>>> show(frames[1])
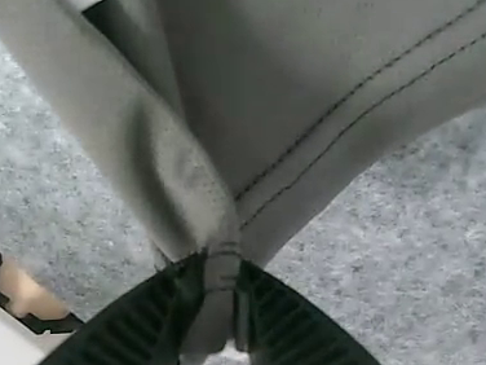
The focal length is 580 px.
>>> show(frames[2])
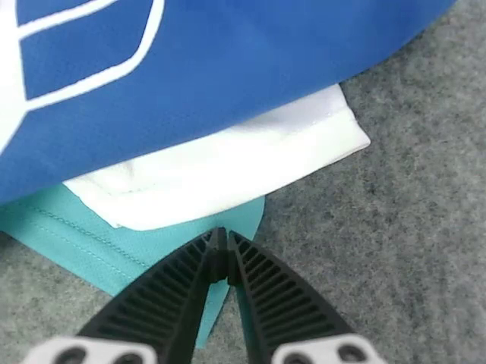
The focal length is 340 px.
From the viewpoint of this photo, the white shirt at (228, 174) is 13.0cm away.
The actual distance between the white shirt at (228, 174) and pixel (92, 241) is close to 6.0cm.
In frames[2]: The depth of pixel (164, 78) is 11.8cm.
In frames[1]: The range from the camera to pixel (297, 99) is 14.5cm.
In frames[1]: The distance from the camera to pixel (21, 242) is 22.1cm.
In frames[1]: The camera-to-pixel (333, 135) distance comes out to 14.7cm.
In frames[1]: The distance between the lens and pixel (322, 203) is 16.5cm.
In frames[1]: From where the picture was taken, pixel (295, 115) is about 14.7cm away.
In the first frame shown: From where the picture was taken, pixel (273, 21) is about 13.7cm away.
